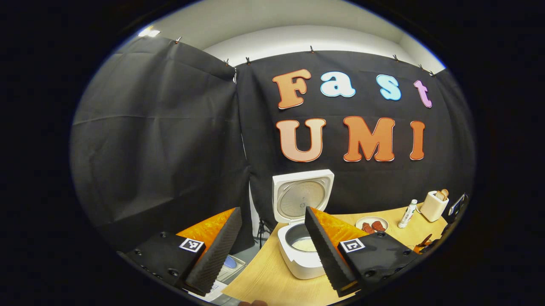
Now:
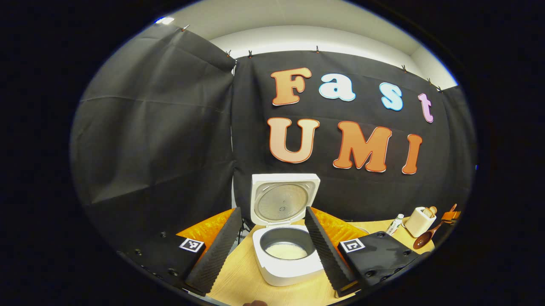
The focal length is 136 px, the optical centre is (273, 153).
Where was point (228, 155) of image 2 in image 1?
[242, 161]
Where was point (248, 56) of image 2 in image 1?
[246, 63]
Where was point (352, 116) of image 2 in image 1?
[355, 111]
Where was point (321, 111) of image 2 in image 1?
[326, 110]
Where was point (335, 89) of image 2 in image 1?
[336, 87]
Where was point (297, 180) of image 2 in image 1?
[313, 177]
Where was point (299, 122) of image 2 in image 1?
[307, 122]
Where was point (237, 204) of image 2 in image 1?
[255, 206]
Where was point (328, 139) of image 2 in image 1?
[336, 135]
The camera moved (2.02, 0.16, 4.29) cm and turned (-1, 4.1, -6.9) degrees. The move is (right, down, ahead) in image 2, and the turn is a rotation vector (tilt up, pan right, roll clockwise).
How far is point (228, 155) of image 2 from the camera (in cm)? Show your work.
In image 1: (242, 161)
Lens distortion: small
With the camera's turn undone = (242, 161) rotated by (1, -4.1, 6.9) degrees = (231, 154)
Disparity in x = 231 - 228 = 3 px, too small to triangulate
Depth: about 93.4 cm
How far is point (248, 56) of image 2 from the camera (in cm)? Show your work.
In image 1: (246, 63)
Lens distortion: too large to triangulate
Depth: about 91.8 cm
